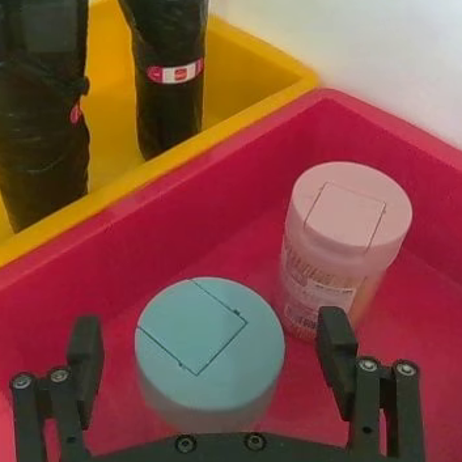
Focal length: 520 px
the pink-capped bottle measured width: 44 mm
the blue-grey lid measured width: 47 mm
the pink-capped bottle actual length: 87 mm
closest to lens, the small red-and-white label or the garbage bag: The garbage bag
